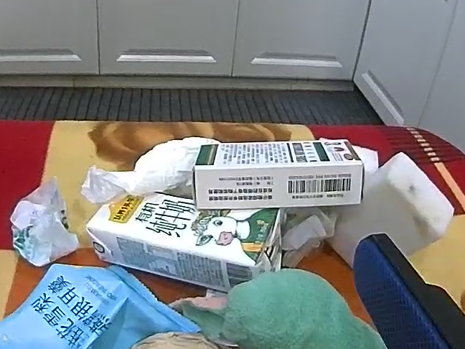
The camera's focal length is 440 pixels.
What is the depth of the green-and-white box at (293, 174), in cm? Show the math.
True span ≈ 10.5 cm
Opposite edges: (191, 178), (365, 172)
Span in the image = √((365 − 191)² + (178 − 172)²) = 174 px
Distance = focal length × true span / span in the image = 440 × 10.5 / 174 = 26.6 cm
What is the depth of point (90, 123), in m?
0.445
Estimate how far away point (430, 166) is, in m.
0.395
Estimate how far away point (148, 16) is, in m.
1.404
